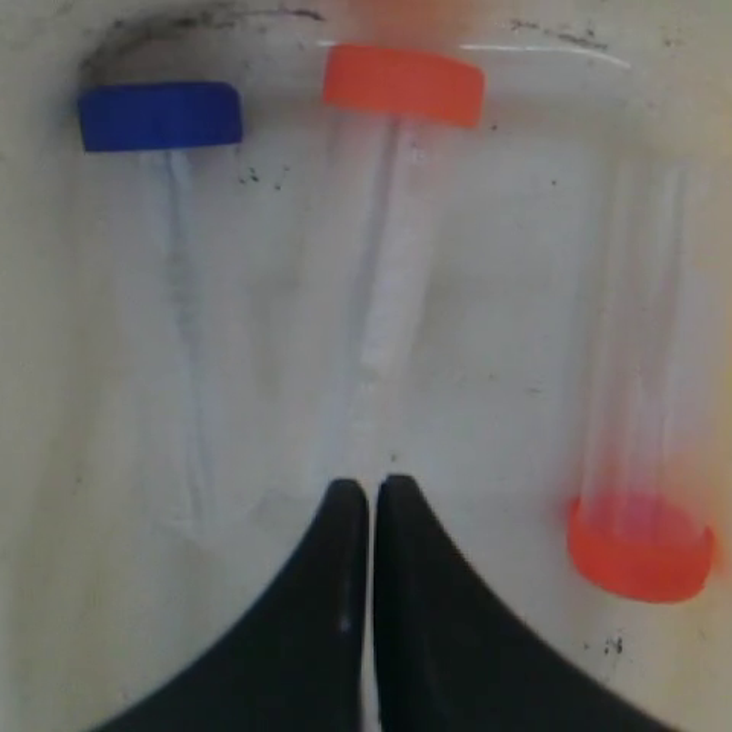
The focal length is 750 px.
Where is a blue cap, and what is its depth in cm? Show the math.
Position in the image: (173, 115)
Endpoints: (80, 119), (241, 113)
Size in pixels = √((241 − 80)² + (119 − 113)²) = 161 px
Physical size ≈ 3.4 cm
Depth = focal length × physical size / size in pixels = 750 × 3.4 / 161 = 15.8 cm
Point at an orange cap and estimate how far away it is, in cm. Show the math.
Position in the image: (433, 87)
Endpoints: (327, 71), (483, 95)
Size in pixels = √((483 − 327)² + (95 − 71)²) = 158 px
Physical size ≈ 3.5 cm
Depth = focal length × physical size / size in pixels = 750 × 3.5 / 158 = 16.6 cm
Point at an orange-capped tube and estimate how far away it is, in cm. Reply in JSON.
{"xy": [406, 105], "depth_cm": 15.9}
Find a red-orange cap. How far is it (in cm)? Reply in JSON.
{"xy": [658, 568], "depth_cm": 18.1}
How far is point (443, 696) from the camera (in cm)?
6.3
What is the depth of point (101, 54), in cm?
16.2
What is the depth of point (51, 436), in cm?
18.3
